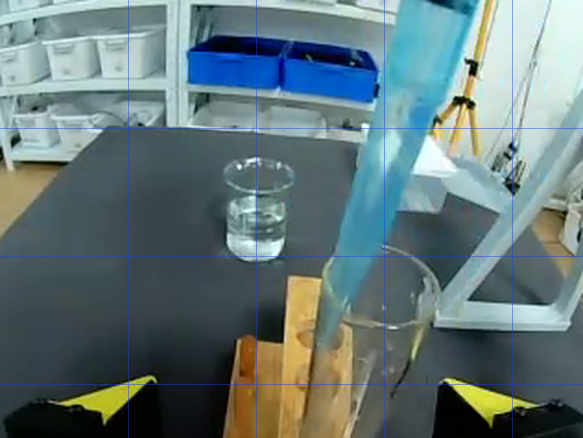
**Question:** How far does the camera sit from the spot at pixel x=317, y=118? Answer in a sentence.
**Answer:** The depth of the spot at pixel x=317, y=118 is 206 centimeters.

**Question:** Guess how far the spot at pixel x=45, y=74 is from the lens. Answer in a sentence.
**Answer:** Judging by eye, the spot at pixel x=45, y=74 is 179 centimeters from the camera.

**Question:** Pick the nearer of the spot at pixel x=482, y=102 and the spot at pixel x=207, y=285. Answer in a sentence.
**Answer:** Between the spot at pixel x=482, y=102 and the spot at pixel x=207, y=285, the lens is nearest to the spot at pixel x=207, y=285.

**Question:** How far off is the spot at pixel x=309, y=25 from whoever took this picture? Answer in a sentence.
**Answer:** From where the picture was taken, the spot at pixel x=309, y=25 is about 202 centimeters away.

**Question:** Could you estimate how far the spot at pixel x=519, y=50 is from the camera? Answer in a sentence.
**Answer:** The z-distance from the camera to the spot at pixel x=519, y=50 is 195 centimeters.

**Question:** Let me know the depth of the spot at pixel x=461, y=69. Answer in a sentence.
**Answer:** The camera's distance to the spot at pixel x=461, y=69 comes out to 202 centimeters.

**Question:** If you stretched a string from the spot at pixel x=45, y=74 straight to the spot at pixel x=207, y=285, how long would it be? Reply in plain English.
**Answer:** Straight-line distance, the spot at pixel x=45, y=74 to the spot at pixel x=207, y=285: 216 centimeters.

